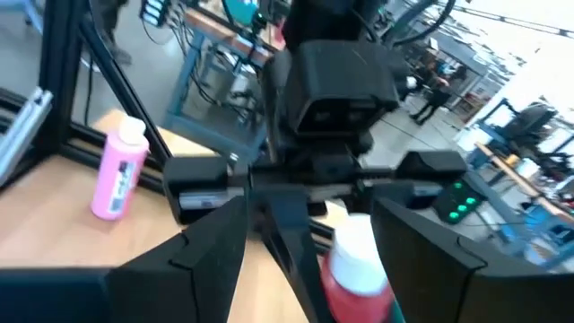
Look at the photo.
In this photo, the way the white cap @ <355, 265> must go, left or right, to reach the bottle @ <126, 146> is left.
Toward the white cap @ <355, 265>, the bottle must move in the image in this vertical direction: down.
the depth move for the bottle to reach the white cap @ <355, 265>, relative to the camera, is closer
